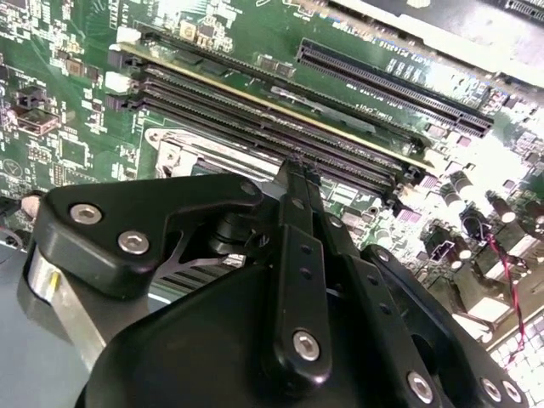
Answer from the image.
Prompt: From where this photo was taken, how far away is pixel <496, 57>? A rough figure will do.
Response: That's 8 centimeters.

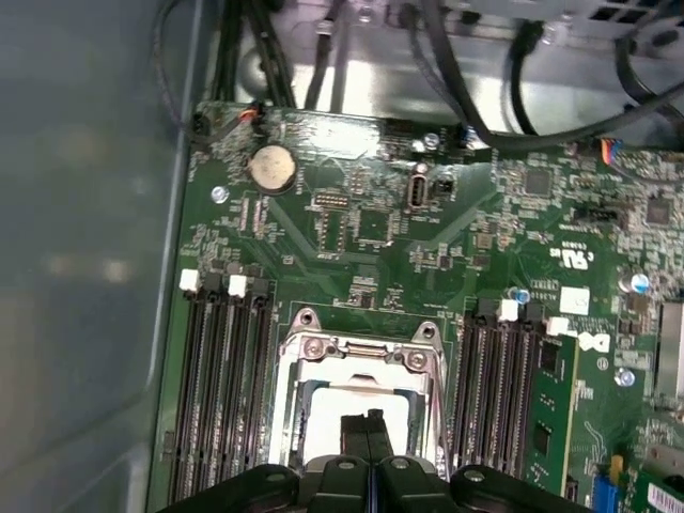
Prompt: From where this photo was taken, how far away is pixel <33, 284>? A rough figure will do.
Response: That's 11 centimeters.

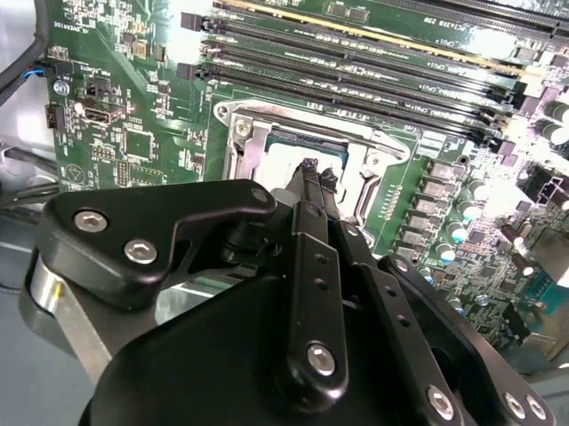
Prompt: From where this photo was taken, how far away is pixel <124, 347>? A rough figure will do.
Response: That's 6 centimeters.

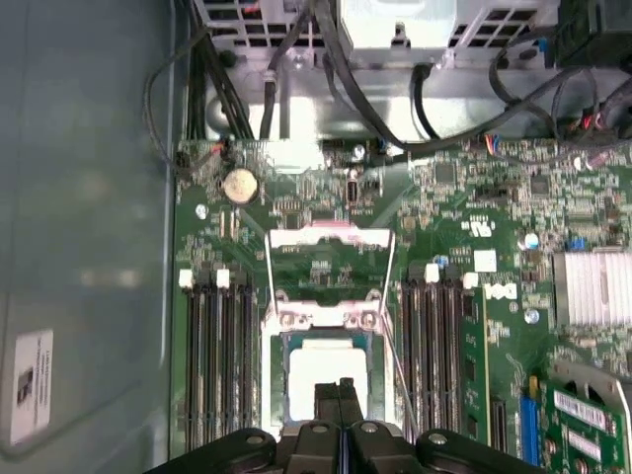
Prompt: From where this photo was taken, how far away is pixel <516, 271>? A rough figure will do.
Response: That's 23 centimeters.

